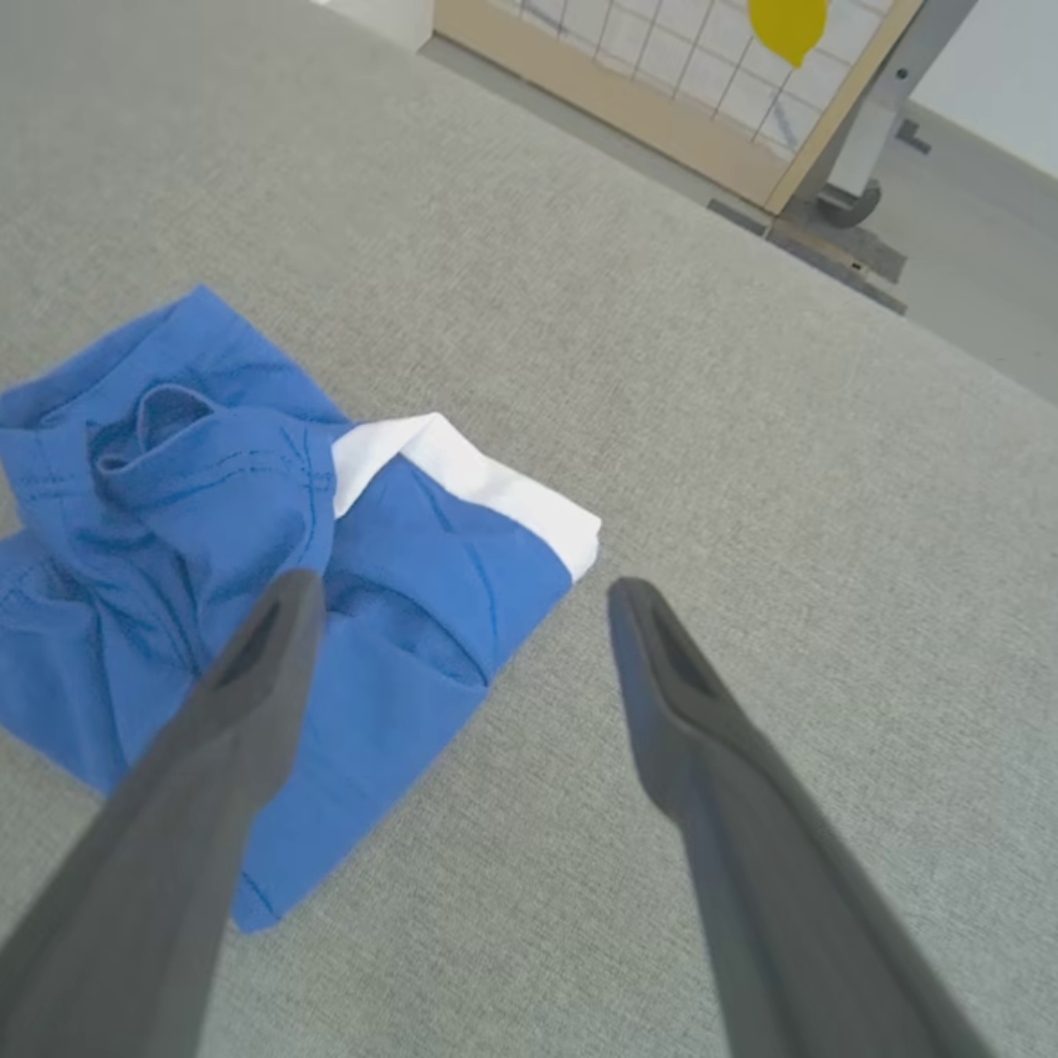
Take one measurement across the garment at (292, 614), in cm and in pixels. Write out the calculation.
Actual size ~ 15.5 cm
Edges: (22, 385), (444, 744)
Size in pixels = sqrt((444 - 22)**2 + (744 - 385)**2) = 554 px
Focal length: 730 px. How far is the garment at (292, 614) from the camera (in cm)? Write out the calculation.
Distance from the camera = focal length * actual size / size in pixels = 730 * 15.5 / 554 = 20.4 cm
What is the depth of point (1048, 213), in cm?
82.7
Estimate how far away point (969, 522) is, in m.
0.300
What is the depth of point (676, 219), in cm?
35.4
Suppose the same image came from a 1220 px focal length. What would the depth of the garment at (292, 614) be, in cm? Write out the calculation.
Distance from the camera = focal length * actual size / size in pixels = 1220 * 15.5 / 554 = 34.1 cm
